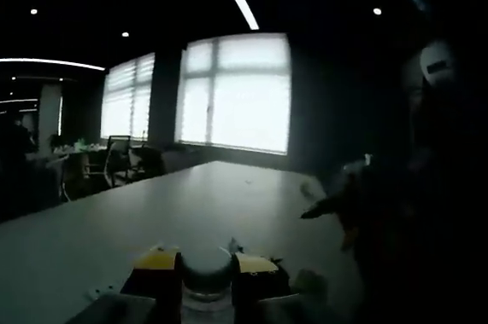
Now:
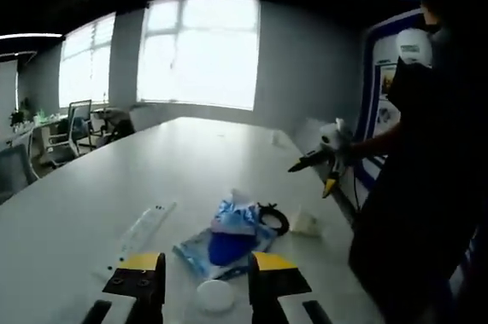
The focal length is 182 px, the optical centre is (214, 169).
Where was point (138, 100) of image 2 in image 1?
[176, 140]
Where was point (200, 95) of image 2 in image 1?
[236, 139]
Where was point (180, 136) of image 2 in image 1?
[207, 181]
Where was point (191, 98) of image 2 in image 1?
[227, 142]
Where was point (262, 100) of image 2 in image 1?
[296, 144]
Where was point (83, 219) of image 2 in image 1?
[96, 245]
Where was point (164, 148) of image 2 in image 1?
[189, 192]
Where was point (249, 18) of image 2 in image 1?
[281, 59]
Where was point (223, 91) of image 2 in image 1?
[258, 136]
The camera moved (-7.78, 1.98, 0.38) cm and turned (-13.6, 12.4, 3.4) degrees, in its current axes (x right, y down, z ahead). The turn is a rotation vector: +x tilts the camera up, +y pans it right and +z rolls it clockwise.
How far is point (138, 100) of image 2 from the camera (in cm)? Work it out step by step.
In image 1: (176, 140)
Lens distortion: too large to triangulate
Depth ≈ 258.8 cm
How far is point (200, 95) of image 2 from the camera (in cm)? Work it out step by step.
In image 1: (236, 139)
Lens distortion: too large to triangulate
Depth ≈ 238.1 cm
